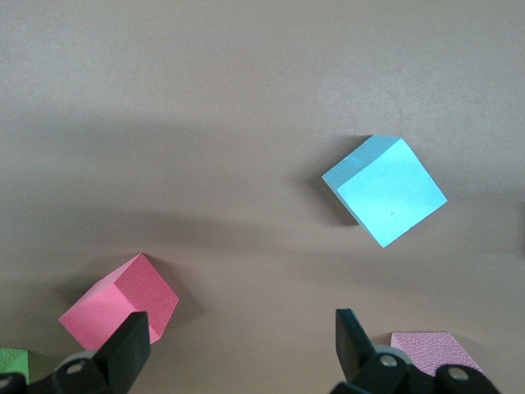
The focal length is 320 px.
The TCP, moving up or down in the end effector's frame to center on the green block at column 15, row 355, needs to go 11.5 cm down.
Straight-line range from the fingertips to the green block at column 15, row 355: 30.2 cm.
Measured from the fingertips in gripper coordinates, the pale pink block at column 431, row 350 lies 17.1 cm right, 10.1 cm down and 12.4 cm forward.
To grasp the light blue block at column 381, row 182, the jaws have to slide right.
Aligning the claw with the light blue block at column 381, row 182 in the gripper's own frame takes 9.7 cm right and 6.3 cm up.
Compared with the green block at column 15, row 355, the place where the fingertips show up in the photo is higher.
